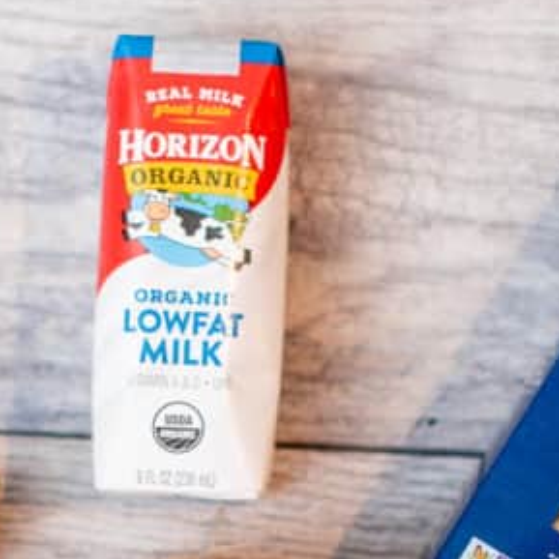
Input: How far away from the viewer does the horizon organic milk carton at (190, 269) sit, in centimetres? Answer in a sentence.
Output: From the lens, the horizon organic milk carton at (190, 269) is about 70.3 centimetres away.
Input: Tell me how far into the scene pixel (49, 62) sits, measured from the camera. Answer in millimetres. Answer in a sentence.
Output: From the viewpoint of this photo, pixel (49, 62) is 748 millimetres away.
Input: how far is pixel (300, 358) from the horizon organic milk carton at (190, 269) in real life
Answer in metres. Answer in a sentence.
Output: Measured point to point, the horizon organic milk carton at (190, 269) and pixel (300, 358) are 0.059 metres apart.
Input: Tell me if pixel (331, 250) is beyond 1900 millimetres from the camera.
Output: no
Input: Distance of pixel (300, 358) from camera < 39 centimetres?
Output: no
